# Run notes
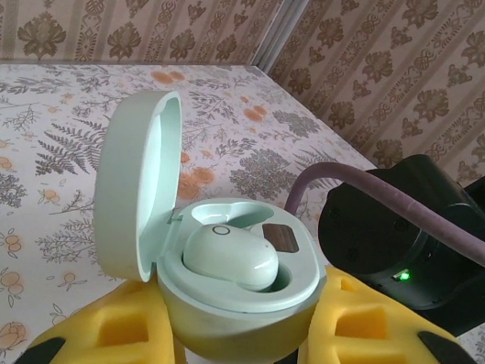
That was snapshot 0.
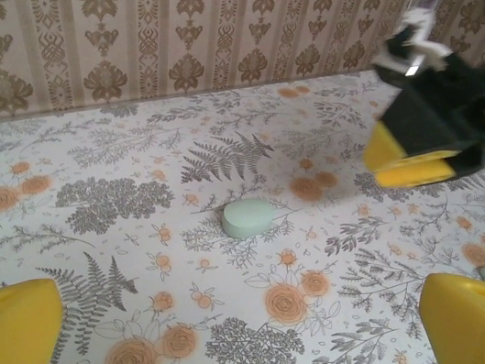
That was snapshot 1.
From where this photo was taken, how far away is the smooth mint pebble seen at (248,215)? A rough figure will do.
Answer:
0.39 m.
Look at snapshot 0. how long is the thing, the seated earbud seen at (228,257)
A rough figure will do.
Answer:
0.02 m.
